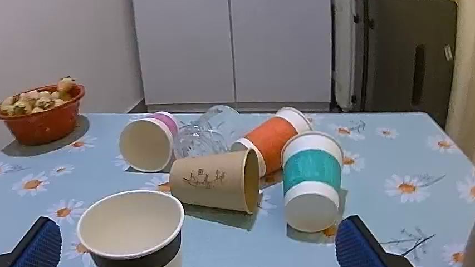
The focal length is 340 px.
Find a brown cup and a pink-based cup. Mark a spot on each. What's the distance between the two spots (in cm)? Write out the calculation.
Brown cup: pixel (216, 180), depth ≈ 34.6 cm
Pink-based cup: pixel (145, 140), depth ≈ 46.0 cm
Difference across the image ≈ 9.6 cm
Depth difference = 46.0 − 34.6 = 11.4 cm
Straight-line distance = √(difference across the image² + depth difference²) = √(9.6² + 11.4²) = 14.9 cm
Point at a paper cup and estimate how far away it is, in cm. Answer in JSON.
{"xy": [130, 233], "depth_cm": 24.7}
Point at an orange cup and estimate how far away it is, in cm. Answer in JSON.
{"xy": [266, 140], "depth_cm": 41.0}
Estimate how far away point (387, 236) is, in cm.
29.4
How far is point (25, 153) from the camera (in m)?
0.557
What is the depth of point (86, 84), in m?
1.385
